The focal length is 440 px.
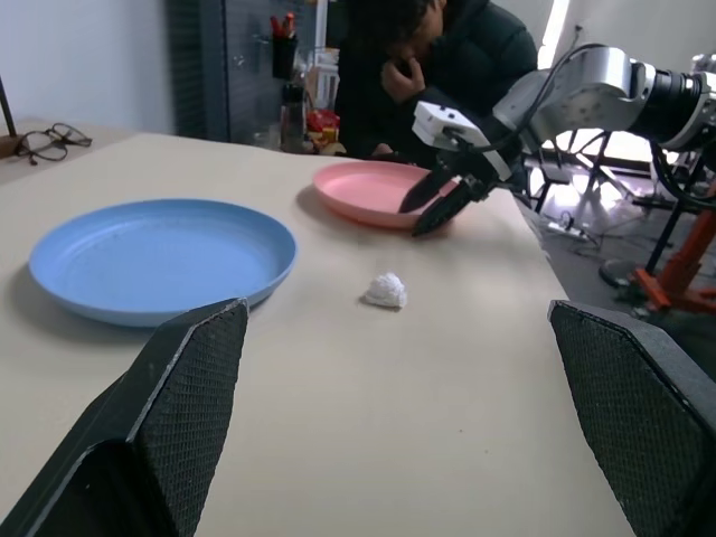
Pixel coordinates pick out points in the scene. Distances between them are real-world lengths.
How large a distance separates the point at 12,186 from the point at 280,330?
387 millimetres

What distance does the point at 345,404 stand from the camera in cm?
25.0

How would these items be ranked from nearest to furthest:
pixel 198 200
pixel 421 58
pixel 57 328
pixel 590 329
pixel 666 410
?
1. pixel 666 410
2. pixel 590 329
3. pixel 57 328
4. pixel 198 200
5. pixel 421 58

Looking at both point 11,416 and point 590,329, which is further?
point 11,416

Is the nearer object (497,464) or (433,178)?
(497,464)

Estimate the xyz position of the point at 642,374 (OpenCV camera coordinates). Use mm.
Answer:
(45, 16, 69)

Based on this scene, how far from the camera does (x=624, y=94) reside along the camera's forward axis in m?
0.373

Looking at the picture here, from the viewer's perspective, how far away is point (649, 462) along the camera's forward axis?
0.226ft

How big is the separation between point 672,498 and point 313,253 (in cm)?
35.8

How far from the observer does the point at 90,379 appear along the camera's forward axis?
24.2 centimetres

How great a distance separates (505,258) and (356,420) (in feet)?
0.892

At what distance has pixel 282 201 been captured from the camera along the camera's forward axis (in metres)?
0.506

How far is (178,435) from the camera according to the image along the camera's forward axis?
68 millimetres

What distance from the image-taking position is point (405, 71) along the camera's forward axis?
0.973 meters

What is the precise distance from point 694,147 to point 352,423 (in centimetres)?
41.4

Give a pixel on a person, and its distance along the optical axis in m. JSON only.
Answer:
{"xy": [435, 67], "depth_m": 0.980}

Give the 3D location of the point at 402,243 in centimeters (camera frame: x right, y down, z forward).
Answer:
(4.4, -2.9, 44.9)

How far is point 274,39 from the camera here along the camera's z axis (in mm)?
1276
